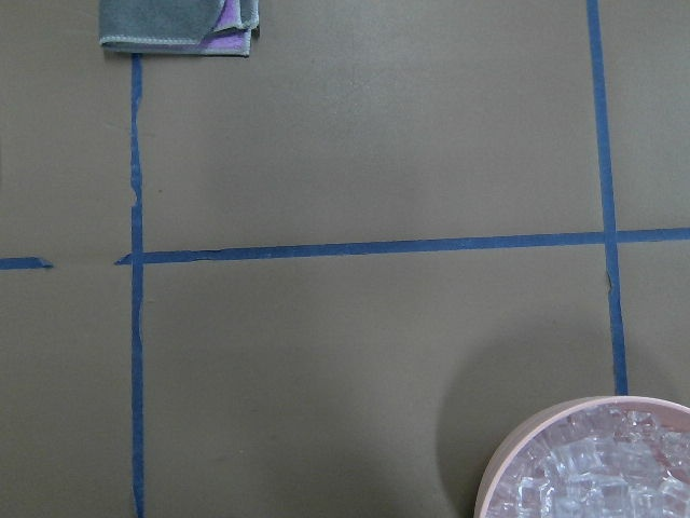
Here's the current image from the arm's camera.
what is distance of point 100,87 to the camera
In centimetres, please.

44.0

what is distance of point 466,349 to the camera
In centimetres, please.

41.8

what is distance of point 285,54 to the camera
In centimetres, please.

43.9

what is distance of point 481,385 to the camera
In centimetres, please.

41.6

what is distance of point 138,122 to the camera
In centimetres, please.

43.7

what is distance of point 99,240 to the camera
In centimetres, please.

43.1

